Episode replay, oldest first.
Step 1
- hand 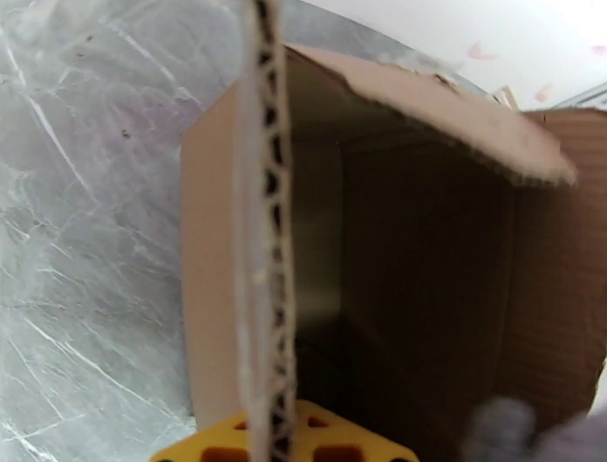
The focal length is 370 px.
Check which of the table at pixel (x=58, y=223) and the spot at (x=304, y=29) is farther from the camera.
spot at (x=304, y=29)
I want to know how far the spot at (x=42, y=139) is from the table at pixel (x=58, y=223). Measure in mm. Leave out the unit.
78
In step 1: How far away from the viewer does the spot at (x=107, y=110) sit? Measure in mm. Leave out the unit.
281
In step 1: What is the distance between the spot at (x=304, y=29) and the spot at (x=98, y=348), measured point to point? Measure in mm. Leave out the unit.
421
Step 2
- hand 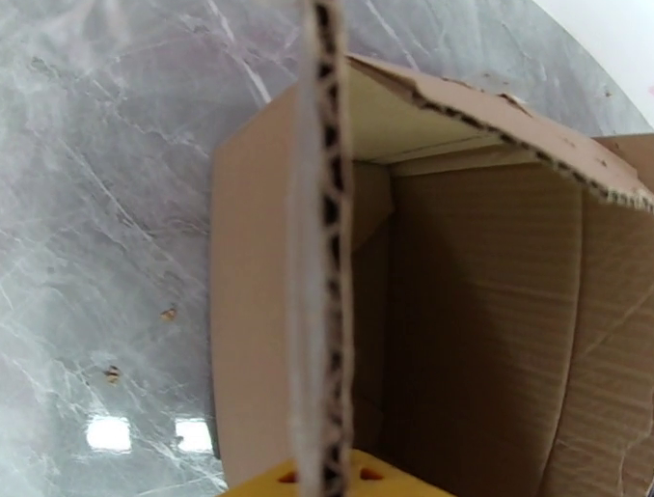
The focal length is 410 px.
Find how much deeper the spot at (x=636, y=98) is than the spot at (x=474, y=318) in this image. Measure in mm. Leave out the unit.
284
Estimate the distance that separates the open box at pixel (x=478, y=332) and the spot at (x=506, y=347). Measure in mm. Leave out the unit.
19
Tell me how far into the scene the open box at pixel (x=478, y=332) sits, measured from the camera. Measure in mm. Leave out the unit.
206
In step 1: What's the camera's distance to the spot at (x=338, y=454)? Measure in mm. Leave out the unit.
68
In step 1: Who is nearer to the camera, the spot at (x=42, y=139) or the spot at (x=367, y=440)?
spot at (x=367, y=440)
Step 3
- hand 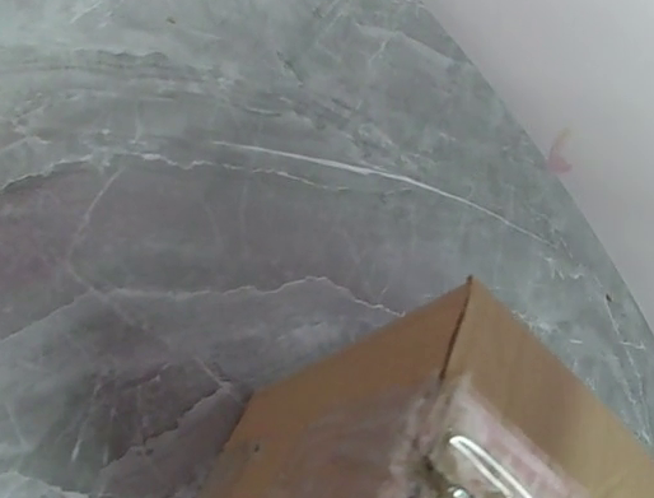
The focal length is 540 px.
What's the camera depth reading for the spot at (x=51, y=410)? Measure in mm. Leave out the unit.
220
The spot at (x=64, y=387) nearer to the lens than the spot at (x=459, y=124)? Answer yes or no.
Yes
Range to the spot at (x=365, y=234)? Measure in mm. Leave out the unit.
366
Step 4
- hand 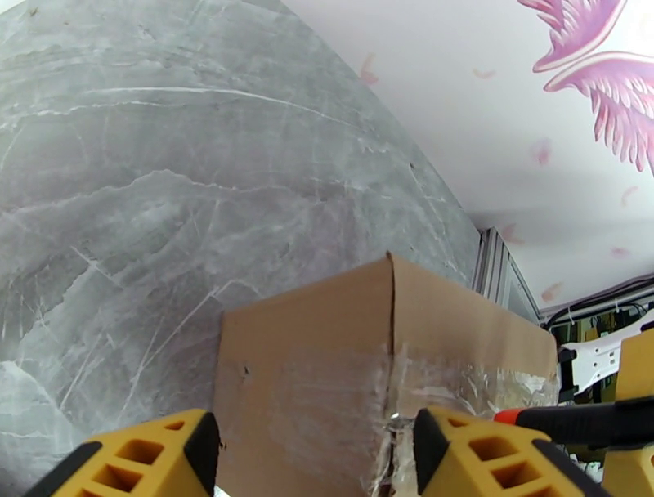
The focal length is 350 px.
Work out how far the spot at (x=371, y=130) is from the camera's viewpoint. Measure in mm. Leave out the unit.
437
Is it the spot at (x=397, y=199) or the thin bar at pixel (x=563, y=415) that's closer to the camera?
thin bar at pixel (x=563, y=415)
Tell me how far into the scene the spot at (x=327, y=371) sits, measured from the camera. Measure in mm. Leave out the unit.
135
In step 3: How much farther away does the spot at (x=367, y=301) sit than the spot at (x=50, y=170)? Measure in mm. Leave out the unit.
74
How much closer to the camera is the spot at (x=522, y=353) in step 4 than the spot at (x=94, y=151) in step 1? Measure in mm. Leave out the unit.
89
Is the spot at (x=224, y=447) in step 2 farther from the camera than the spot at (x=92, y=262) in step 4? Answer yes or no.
Yes
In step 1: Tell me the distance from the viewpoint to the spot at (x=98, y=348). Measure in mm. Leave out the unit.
243
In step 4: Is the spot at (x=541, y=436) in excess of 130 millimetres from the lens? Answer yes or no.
No
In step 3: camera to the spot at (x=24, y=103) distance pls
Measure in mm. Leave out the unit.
275
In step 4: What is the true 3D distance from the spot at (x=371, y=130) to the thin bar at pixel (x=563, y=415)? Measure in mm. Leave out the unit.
417
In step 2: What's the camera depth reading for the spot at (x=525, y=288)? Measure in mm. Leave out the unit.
182
